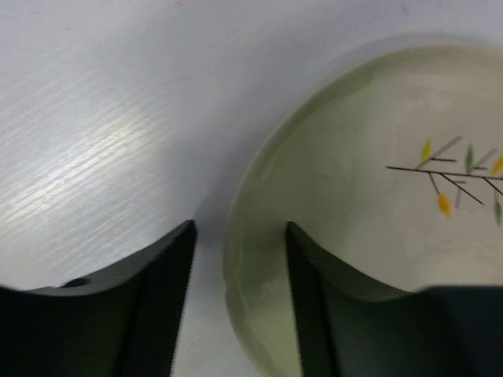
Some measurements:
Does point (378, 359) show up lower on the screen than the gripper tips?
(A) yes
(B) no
(A) yes
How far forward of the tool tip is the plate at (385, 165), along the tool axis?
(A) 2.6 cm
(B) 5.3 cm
(A) 2.6 cm
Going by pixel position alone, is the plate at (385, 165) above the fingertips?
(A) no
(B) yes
(B) yes
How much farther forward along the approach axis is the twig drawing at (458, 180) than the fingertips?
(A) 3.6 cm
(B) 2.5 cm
(B) 2.5 cm
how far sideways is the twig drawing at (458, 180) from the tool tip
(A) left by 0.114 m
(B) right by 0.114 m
(B) right by 0.114 m
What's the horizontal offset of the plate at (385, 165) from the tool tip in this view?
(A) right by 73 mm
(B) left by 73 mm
(A) right by 73 mm
